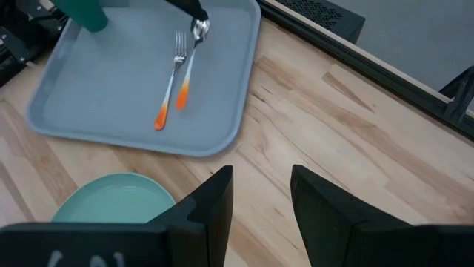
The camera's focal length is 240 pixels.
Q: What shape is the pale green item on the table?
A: It is round.
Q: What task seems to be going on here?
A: Tableware seems to be being put on or taken off a tray.
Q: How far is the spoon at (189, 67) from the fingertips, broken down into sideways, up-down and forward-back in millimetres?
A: Roughly 114mm left, 13mm up and 406mm forward.
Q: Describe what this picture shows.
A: A wooden table holds a grey tray with a fork, a spoon and a green item on it, with a pale green plate nearby and black gripper parts in view.
